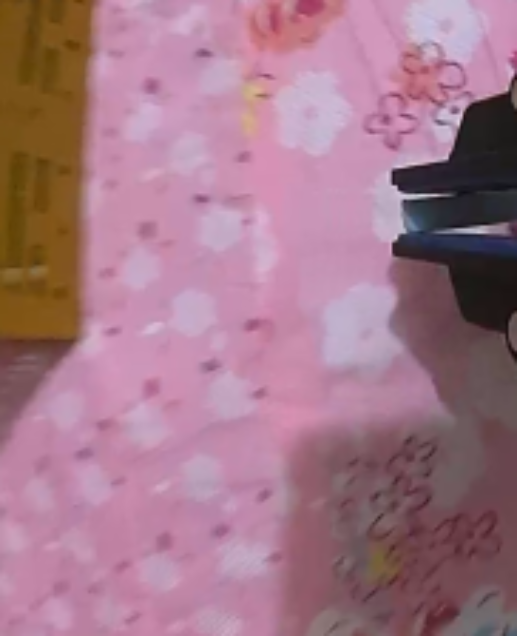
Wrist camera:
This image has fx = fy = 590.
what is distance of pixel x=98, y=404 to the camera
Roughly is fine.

The camera is separated from pixel x=98, y=404 by 21 cm.

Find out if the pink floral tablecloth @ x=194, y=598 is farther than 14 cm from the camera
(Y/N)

Y

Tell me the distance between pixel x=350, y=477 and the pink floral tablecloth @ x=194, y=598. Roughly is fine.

Pixel x=350, y=477 and the pink floral tablecloth @ x=194, y=598 sit about 7 cm from each other.

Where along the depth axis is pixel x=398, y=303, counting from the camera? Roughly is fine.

From the lens, pixel x=398, y=303 is about 16 cm away.

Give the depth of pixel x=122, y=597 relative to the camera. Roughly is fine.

Relative to the camera, pixel x=122, y=597 sits at a depth of 20 cm.

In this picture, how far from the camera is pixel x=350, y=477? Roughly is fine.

Pixel x=350, y=477 lies at roughly 16 cm from the camera.

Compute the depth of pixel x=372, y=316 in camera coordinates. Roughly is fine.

Pixel x=372, y=316 has a depth from the camera of 16 cm.

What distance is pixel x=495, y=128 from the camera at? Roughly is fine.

From where the picture was taken, pixel x=495, y=128 is about 8 cm away.

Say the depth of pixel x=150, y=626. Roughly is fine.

Seen from the camera, pixel x=150, y=626 lies at a depth of 20 cm.

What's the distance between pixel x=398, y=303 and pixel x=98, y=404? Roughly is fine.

A string stretched from pixel x=398, y=303 to pixel x=98, y=404 would measure 11 cm.

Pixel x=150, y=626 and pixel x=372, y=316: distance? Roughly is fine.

Measured in 3D, the distance from pixel x=150, y=626 to pixel x=372, y=316 is 14 cm.

